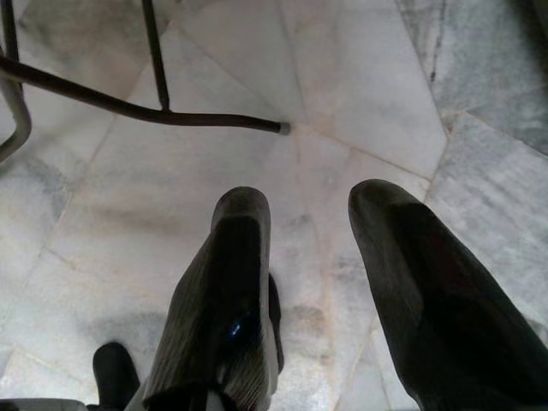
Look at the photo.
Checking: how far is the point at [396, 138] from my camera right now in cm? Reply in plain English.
Roughly 66.5 centimetres.
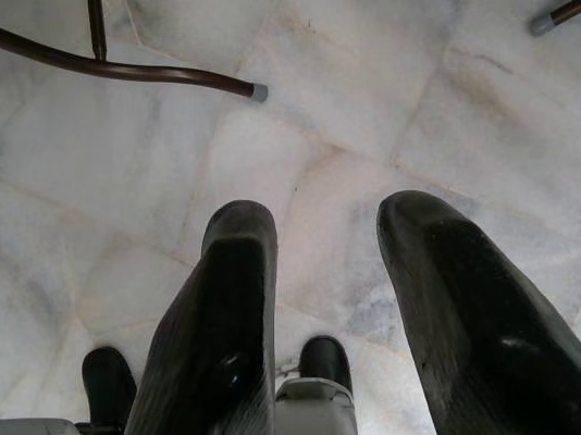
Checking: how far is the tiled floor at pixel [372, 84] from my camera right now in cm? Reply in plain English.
Roughly 66.4 centimetres.
